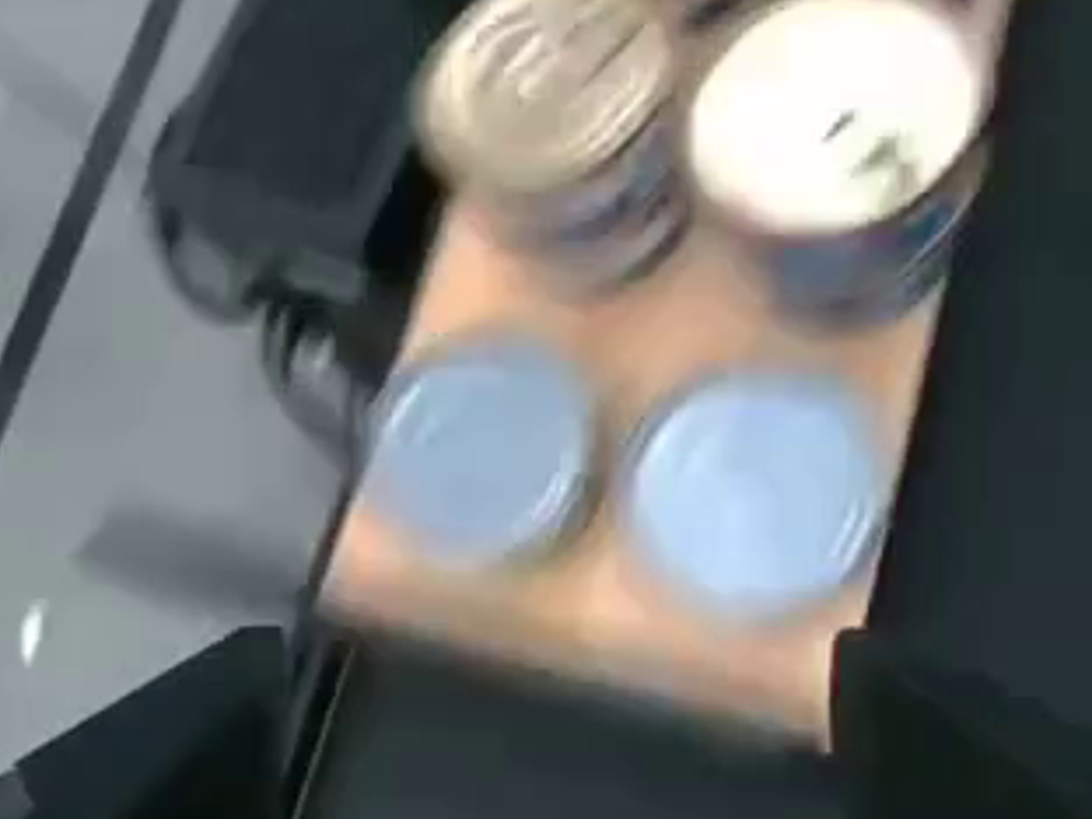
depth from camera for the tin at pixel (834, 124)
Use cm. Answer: ~33.3 cm
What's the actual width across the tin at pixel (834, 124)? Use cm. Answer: ~8.3 cm
